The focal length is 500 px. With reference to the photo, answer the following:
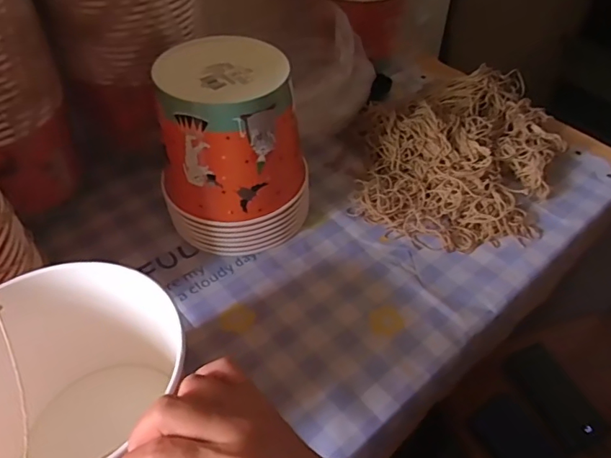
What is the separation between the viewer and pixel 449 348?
48.4 centimetres

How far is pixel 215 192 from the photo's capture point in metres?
0.510

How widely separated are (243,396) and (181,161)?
273 millimetres

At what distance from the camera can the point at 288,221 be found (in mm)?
574

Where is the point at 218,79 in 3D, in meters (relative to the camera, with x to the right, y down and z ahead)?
(-0.084, -0.145, 0.493)

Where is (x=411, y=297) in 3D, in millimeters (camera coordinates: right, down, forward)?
(112, 73, 524)

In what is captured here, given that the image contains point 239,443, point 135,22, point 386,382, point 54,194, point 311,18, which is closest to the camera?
point 239,443

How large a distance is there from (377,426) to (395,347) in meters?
0.081

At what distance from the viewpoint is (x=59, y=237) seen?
1.948ft

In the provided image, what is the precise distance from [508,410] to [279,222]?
1.541ft

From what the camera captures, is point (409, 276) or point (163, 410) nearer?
point (163, 410)

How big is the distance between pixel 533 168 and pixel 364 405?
1.263ft

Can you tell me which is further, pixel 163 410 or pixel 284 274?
pixel 284 274

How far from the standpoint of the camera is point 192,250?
577 mm

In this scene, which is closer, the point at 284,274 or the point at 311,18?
the point at 284,274

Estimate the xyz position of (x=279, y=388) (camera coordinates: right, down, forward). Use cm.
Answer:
(-2.3, 14.5, 45.6)

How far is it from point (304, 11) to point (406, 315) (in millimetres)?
511

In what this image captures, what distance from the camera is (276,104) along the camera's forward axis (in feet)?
1.558

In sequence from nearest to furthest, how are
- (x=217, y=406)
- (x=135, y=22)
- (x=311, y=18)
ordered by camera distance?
(x=217, y=406)
(x=135, y=22)
(x=311, y=18)

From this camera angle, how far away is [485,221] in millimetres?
580

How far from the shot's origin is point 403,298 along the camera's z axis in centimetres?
52.3

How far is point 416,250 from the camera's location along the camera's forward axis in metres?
0.572

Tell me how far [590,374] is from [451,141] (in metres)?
0.483
